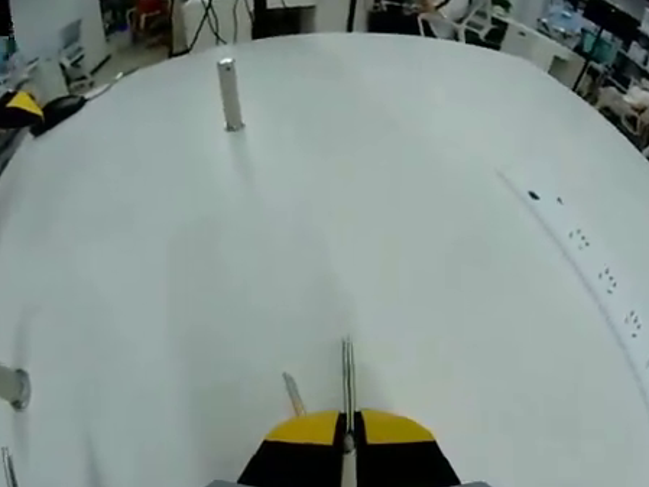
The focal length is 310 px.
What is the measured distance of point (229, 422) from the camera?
110 mm

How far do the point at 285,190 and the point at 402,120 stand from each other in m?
0.143

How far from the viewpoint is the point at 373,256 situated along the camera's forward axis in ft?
0.543

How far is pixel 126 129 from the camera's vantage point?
26.0 centimetres

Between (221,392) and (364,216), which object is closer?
(221,392)

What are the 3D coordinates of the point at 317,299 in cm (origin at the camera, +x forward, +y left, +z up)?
(14.8, 0.4, -2.7)

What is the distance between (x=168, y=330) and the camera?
13.4 centimetres

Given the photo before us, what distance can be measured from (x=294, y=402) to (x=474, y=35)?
3623 millimetres

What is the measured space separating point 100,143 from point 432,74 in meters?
0.420

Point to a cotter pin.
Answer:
(349,366)

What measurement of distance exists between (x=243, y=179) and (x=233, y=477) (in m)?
0.176

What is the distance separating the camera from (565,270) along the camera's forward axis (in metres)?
0.166

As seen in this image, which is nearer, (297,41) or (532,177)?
(532,177)

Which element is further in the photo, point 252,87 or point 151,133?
point 252,87

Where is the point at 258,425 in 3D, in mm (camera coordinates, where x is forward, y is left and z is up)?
(110, 29, -75)

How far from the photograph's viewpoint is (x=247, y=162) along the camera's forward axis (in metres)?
0.214

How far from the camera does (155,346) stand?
0.422 feet

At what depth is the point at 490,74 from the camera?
1.380ft
